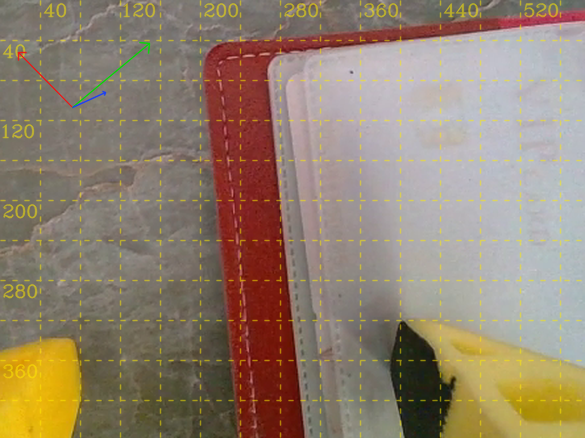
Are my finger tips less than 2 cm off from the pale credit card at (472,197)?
No.

